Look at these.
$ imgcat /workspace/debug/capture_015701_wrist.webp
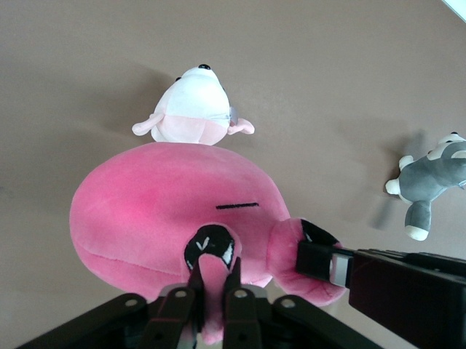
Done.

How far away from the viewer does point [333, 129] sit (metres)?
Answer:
0.635
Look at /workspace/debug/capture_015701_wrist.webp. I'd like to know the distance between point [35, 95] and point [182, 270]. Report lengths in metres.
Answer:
0.426
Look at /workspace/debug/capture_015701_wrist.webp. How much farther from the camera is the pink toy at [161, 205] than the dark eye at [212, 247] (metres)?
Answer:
0.038
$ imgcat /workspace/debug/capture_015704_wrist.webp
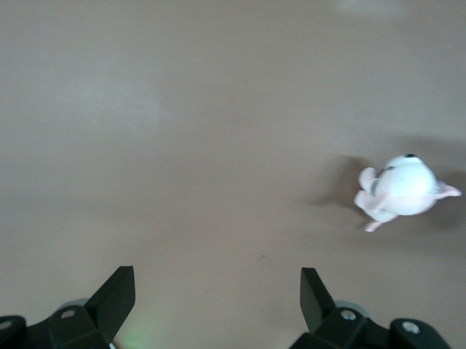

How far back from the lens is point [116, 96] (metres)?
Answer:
0.623
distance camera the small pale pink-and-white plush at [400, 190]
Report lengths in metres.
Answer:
0.497
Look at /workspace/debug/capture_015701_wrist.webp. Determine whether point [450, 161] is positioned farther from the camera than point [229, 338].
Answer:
Yes.
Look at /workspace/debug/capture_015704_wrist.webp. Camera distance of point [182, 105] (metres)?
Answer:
0.628
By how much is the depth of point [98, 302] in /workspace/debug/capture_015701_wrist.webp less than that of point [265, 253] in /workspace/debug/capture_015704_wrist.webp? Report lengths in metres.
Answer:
0.128
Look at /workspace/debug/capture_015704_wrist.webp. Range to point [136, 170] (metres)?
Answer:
0.644
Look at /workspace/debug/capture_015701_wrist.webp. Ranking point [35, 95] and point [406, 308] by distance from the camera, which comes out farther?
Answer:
point [35, 95]
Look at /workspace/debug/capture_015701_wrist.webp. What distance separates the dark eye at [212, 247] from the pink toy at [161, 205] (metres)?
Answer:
0.056
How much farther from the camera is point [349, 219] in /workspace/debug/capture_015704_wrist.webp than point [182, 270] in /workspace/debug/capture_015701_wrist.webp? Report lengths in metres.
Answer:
0.513
